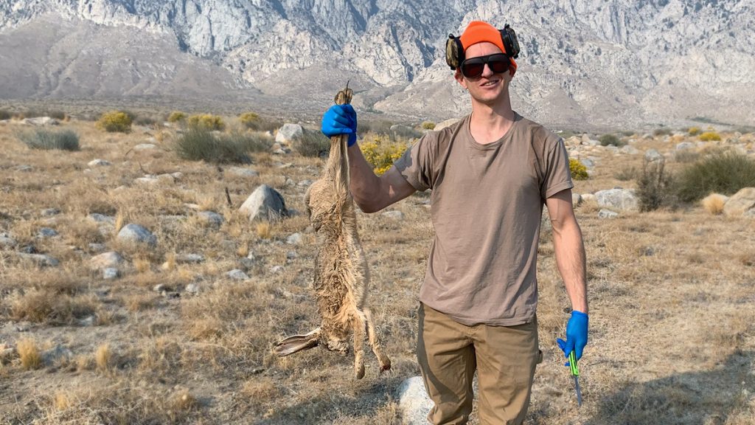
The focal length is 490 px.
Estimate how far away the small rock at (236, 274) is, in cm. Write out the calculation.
Opposite edges: (226, 275), (247, 275)
Physical span ≈ 25.5 cm
Span in pixels = 247 - 226 = 21 px
Distance = focal length · physical span / span in pixels = 490 · 25.5 / 21 = 595.0 cm
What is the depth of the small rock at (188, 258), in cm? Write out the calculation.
Opposite edges: (175, 258), (203, 258)
Physical span ≈ 37.5 cm
Span in pixels = 203 - 175 = 28 px
Distance = focal length · physical span / span in pixels = 490 · 37.5 / 28 = 656.2 cm
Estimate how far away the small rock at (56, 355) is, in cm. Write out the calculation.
Opposite edges: (42, 361), (71, 350)
Physical span ≈ 25.7 cm
Span in pixels = √((71 - 42)² + (361 - 350)²) = 31 px
Distance = focal length · physical span / span in pixels = 490 · 25.7 / 31 = 406.2 cm
